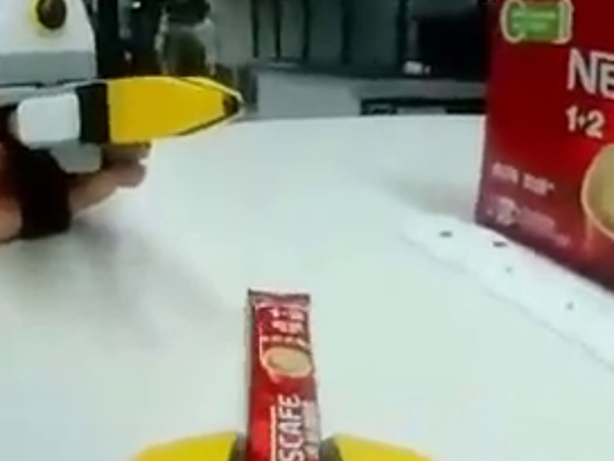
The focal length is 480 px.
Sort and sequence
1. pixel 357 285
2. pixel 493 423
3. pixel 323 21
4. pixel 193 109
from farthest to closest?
pixel 323 21
pixel 357 285
pixel 193 109
pixel 493 423

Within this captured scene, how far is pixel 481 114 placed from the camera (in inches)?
92.79

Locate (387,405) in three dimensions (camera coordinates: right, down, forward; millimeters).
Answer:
(26, 56, 145)

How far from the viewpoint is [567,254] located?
0.773ft

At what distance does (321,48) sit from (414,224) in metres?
4.870

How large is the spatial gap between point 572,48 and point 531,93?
0.039m

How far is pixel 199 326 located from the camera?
186mm

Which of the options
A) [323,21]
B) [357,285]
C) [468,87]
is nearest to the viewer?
[357,285]

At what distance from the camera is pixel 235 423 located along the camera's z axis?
0.135m

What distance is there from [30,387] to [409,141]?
1.706 ft

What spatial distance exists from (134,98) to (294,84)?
2364 mm

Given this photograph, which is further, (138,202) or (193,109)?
(138,202)

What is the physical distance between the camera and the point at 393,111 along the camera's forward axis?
2.123m

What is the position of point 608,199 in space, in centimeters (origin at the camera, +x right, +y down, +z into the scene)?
(15.2, -1.4, 20.7)

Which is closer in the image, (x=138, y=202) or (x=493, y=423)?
(x=493, y=423)

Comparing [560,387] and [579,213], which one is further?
[579,213]

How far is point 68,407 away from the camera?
0.134 m

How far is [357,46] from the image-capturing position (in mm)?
4463

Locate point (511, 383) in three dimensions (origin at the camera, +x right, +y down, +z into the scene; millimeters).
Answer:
(72, 54, 152)

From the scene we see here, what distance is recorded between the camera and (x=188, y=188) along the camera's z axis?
14.46 inches

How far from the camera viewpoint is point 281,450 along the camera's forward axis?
0.365 feet

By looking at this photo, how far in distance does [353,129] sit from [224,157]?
9.21 inches

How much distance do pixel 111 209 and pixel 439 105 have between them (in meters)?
2.134
